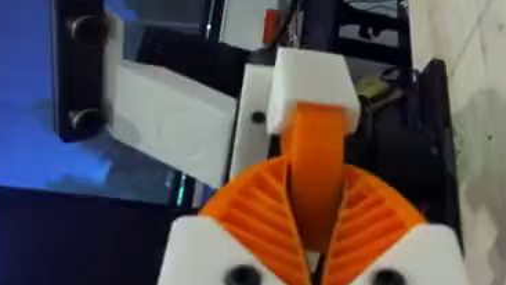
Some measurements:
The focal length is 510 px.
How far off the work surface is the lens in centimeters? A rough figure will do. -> roughly 22 cm
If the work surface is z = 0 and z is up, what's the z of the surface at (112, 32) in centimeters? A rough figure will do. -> roughly 28 cm
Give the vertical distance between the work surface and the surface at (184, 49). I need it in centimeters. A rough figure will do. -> roughly 23 cm
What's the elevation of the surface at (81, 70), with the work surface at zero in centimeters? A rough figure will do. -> roughly 29 cm
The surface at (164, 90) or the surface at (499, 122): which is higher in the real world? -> the surface at (164, 90)
